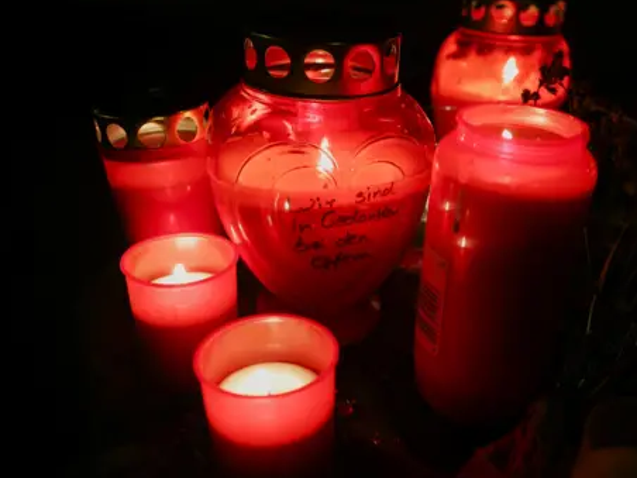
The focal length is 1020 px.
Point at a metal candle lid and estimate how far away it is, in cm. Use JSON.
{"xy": [322, 61], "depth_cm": 47.1}
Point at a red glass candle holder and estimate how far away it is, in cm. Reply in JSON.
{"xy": [499, 257], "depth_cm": 45.2}
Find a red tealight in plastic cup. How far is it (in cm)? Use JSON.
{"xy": [179, 296], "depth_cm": 48.7}
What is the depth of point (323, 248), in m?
0.50
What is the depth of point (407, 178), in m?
0.49
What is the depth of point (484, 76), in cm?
64.6
